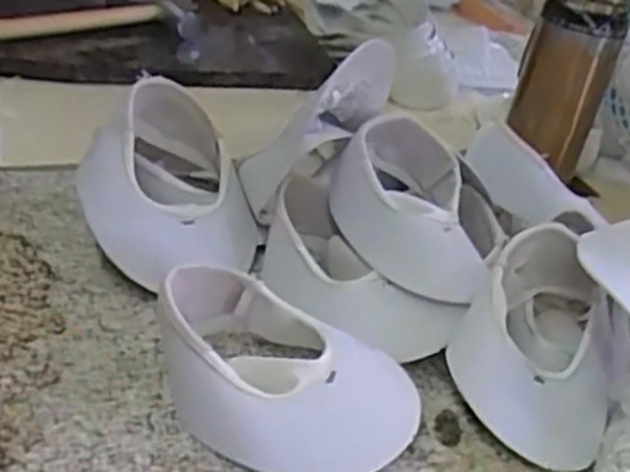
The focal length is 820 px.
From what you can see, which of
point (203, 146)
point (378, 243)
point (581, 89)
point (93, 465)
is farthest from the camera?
point (581, 89)

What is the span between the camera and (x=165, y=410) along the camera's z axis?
0.457m

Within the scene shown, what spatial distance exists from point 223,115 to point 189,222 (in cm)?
30.3

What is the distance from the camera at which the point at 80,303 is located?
0.529 m

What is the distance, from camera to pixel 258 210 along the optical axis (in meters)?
0.609

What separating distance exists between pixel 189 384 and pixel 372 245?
0.168 m

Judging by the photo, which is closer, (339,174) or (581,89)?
(339,174)

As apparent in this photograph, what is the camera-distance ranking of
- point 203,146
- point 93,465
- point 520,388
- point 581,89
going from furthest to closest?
point 581,89
point 203,146
point 520,388
point 93,465

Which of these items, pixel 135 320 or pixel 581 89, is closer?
pixel 135 320

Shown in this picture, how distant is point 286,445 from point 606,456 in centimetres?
18.7

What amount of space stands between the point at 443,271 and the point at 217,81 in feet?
1.502

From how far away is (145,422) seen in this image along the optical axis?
0.449 meters

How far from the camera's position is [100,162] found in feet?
1.895

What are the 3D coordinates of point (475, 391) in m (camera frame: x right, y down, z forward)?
(0.100, 0.096, 0.508)

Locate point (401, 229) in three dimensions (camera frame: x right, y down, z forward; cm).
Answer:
(5.8, -0.4, 54.9)

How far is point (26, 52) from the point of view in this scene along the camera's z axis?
2.779ft

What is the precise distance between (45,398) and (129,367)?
5.1 cm

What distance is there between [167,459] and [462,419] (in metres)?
0.177

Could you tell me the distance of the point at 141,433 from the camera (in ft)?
1.449

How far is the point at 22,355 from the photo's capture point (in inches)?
18.85

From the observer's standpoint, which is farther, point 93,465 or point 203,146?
point 203,146

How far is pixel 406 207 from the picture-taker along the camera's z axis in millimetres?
557

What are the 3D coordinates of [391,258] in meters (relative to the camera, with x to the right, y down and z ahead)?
(0.051, 0.015, 0.542)
